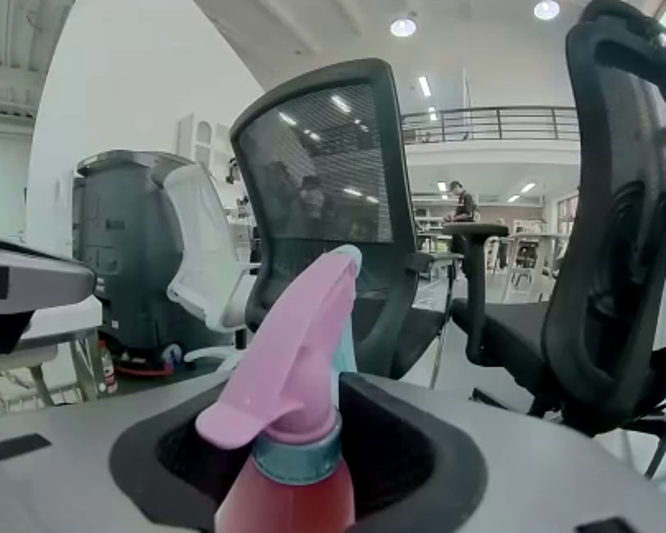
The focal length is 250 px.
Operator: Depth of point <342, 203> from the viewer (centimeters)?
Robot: 51.1 centimeters
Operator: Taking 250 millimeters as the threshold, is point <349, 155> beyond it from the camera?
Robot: yes
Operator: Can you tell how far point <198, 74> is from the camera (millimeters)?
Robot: 2018 millimeters
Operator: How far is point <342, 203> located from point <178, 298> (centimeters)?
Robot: 81.1 centimeters
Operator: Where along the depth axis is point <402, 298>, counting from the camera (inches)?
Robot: 19.2 inches
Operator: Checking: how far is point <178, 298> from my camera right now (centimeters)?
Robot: 90.6 centimeters
